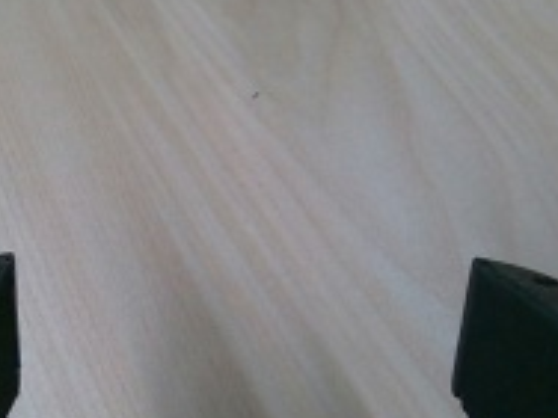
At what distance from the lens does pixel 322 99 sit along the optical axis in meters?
0.173

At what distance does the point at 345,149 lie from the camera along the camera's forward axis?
167 mm

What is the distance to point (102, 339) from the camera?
0.146 m

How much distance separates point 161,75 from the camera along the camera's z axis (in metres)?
0.176

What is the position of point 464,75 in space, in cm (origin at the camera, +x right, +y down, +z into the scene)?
(4.6, -3.4, 17.6)

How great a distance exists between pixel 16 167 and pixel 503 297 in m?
0.125

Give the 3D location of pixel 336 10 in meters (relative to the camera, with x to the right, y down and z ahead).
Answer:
(0.015, -0.054, 0.184)

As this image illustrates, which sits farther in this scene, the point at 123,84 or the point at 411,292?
the point at 123,84

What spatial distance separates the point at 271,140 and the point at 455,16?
6.0 centimetres

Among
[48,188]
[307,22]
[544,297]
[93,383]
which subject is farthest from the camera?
[307,22]

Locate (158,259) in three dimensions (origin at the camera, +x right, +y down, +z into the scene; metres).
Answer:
(-0.029, 0.012, 0.154)

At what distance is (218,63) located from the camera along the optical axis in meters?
0.177

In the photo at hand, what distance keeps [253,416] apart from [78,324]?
1.82 inches

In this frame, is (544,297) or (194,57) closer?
(544,297)

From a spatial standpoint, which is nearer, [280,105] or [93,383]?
[93,383]

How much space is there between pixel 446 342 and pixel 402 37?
0.082 m

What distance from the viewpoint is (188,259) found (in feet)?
0.506

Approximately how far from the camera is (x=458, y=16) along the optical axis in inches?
7.21

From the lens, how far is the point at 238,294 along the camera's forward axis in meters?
0.151

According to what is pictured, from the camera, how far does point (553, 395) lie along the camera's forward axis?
0.083m

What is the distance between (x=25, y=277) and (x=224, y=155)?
0.059m

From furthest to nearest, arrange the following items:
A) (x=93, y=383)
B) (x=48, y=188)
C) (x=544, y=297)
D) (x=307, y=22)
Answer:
(x=307, y=22), (x=48, y=188), (x=93, y=383), (x=544, y=297)

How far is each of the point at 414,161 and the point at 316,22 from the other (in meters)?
0.049
